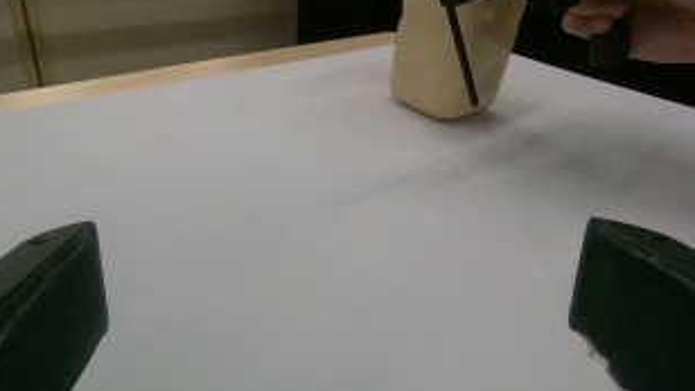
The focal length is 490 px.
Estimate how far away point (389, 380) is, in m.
0.209
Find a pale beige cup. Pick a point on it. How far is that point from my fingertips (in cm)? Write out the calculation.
Where the fingertips would meet: at (331, 239), depth ≈ 11.4 cm
Pale beige cup: at (427, 84), depth ≈ 42.9 cm
Ahead = object depth - fingertip depth = 42.9 - 11.4 = 31.5 cm
Right of the fingertips ≈ 11.1 cm
Down from the fingertips ≈ -11.4 cm
Total distance = √(ahead² + right² + down²) = √(31.5² + 11.1² + (-11.4)²) = 35.3 cm
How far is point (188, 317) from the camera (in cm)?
23.0
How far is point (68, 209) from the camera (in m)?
0.294
